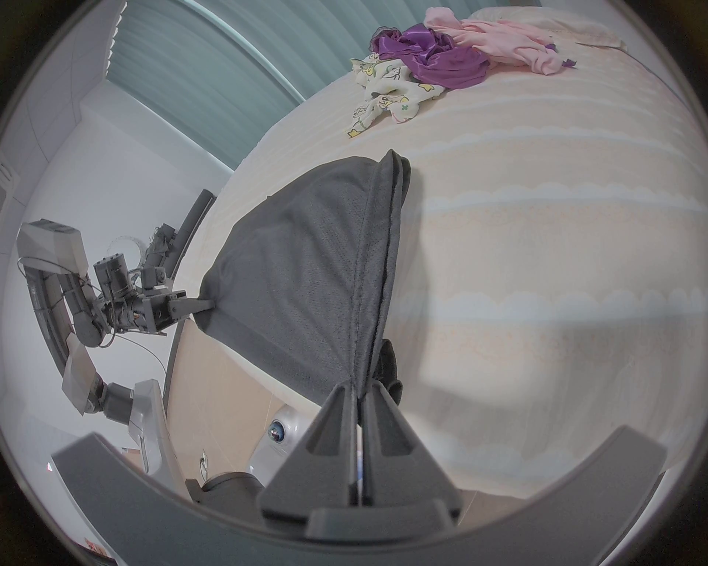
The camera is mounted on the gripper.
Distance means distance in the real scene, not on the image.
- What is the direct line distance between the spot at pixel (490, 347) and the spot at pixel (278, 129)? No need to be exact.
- About 132 centimeters.
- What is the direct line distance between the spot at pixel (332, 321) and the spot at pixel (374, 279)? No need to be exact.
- About 4 centimeters.
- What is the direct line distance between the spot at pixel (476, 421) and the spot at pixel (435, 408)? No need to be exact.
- About 2 centimeters.
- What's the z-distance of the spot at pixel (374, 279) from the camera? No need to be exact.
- Roughly 10 centimeters from the viewpoint.
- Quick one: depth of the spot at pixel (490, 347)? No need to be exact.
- Roughly 8 centimeters from the viewpoint.
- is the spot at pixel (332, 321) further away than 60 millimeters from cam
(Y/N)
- Y.
